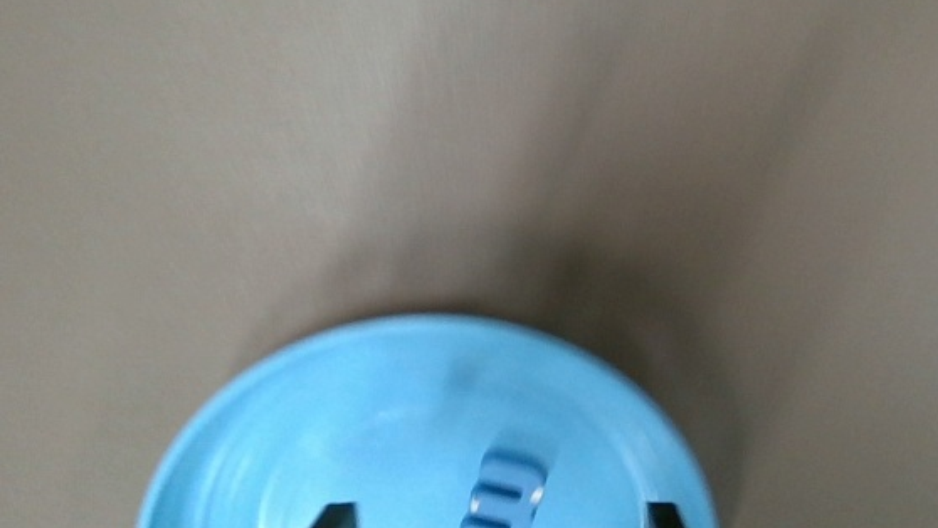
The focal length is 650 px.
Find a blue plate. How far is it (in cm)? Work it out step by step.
Pixel: (501, 461)
Opposite edges: (147, 497), (708, 497)
Span in pixels = 708 - 147 = 561 px
Real span ~ 18.5 cm
Distance from the camera = focal length * real span / span in pixels = 650 * 18.5 / 561 = 21.4 cm
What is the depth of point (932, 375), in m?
0.24
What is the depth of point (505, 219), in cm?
22.1
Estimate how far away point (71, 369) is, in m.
0.22
